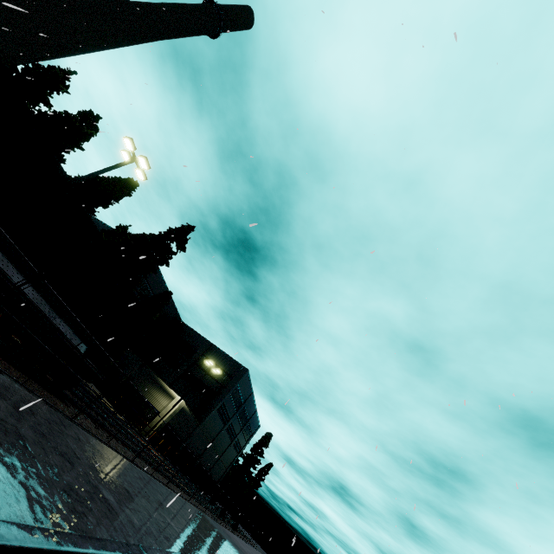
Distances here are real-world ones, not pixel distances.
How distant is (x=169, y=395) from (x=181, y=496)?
14810 millimetres

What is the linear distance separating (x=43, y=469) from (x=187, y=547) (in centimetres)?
699

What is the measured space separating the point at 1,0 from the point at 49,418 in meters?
106

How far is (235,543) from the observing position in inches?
994

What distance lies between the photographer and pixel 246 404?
4869 centimetres

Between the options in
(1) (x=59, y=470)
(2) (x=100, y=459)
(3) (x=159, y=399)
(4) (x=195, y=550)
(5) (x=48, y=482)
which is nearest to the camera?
(5) (x=48, y=482)

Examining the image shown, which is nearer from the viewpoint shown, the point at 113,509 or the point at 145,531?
the point at 113,509

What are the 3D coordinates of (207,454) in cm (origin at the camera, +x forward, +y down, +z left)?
(4384, 2816, 1103)

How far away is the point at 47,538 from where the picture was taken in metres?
3.40

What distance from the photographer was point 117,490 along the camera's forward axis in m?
7.50

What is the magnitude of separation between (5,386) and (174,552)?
237 inches

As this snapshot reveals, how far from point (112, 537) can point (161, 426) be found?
1164 inches

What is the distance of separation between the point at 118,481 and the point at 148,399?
1075 inches

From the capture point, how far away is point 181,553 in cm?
779

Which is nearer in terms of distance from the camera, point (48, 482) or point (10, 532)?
point (10, 532)

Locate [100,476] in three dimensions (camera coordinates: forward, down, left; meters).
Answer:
(7.23, 5.21, 4.60)

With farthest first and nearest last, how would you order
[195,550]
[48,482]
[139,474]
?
[139,474] → [195,550] → [48,482]

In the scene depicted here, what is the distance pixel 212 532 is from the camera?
56.4ft

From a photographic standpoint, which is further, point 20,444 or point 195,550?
point 195,550

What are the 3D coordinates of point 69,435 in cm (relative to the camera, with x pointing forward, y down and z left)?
(775, 444, 580)

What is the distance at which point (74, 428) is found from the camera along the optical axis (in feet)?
29.0

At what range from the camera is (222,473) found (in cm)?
5331

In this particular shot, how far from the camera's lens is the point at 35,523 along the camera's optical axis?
349 cm
